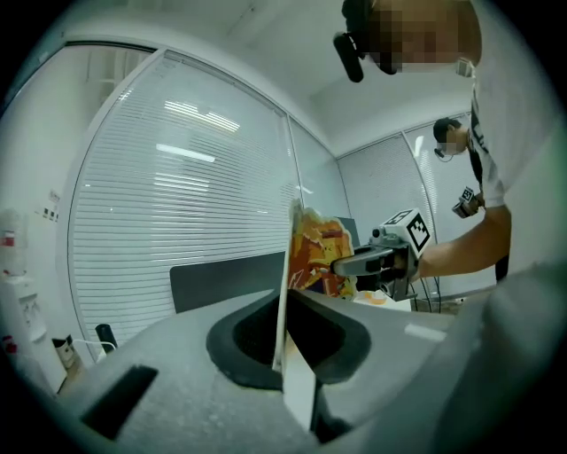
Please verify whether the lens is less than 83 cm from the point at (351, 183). Nope
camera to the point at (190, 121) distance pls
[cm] Roughly 49.3 cm
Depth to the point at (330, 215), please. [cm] Roughly 144.9 cm
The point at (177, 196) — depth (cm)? Roughly 43.7 cm
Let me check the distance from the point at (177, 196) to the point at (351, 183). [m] Roughly 2.293 m
